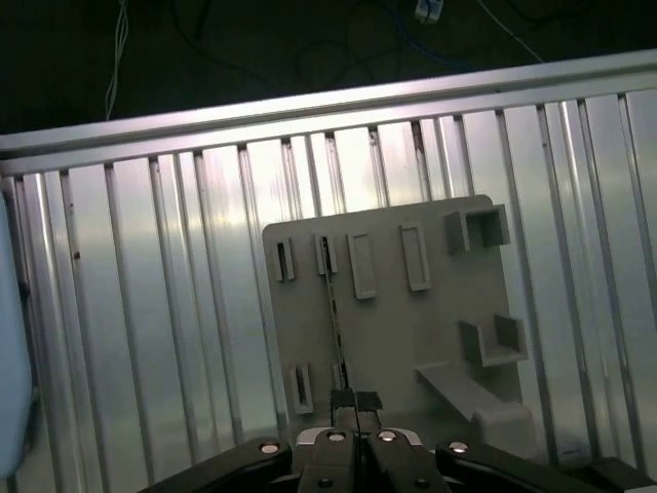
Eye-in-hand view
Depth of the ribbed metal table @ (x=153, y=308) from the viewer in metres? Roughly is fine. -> 0.36
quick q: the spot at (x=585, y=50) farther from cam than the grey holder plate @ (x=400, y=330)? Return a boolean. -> True
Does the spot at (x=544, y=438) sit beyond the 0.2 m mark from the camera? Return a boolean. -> True
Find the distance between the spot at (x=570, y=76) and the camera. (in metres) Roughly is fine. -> 0.37
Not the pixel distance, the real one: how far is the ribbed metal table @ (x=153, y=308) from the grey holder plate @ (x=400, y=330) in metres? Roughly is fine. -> 0.22
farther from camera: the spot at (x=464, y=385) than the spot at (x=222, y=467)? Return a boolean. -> True
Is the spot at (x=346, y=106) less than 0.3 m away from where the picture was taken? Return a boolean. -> False
